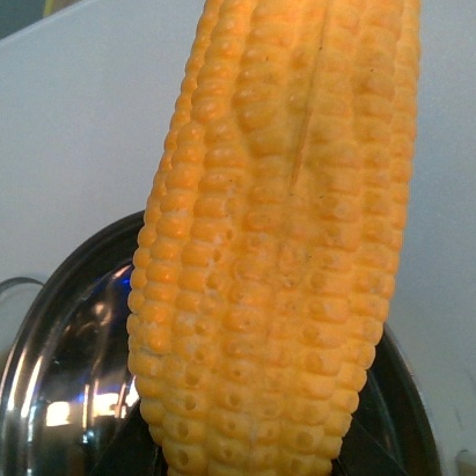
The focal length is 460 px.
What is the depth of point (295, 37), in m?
0.07
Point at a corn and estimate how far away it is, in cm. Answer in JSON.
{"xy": [276, 275], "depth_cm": 6.9}
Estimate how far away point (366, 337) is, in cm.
7.0
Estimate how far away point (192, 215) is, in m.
0.07
